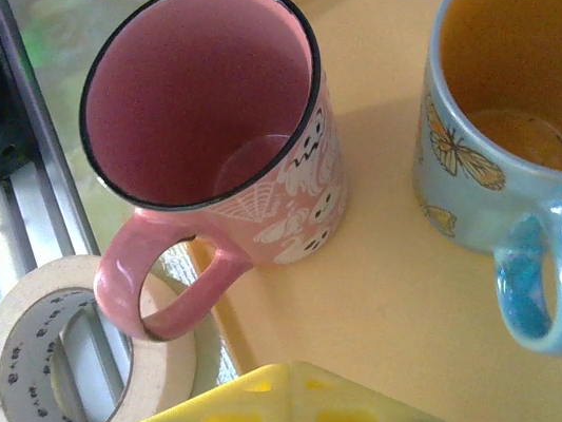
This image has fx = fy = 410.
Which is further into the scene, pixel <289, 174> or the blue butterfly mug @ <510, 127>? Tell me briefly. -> The blue butterfly mug @ <510, 127>, it's more distant.
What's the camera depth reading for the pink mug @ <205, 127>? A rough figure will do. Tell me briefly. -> That's 21 cm.
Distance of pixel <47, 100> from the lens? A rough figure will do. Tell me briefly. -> Pixel <47, 100> sits about 32 cm away.
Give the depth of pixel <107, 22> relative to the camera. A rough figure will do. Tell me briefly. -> 33 cm or so.
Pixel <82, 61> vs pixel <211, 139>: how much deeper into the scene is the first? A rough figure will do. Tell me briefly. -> 10 cm.
